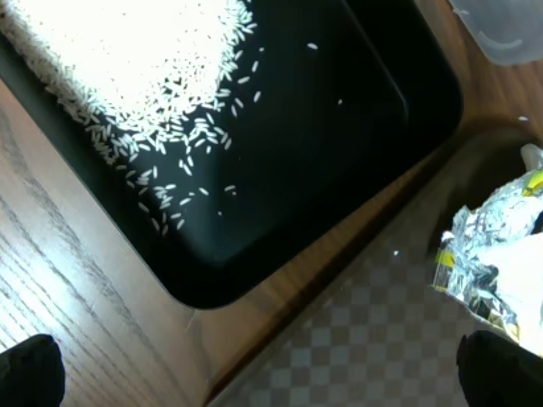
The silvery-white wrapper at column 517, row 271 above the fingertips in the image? yes
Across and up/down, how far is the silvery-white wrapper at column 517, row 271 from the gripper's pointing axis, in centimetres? right by 15.3 cm and down by 7.4 cm
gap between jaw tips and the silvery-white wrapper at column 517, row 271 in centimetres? 21.9 cm
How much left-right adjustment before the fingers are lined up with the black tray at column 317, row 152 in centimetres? right by 3.5 cm
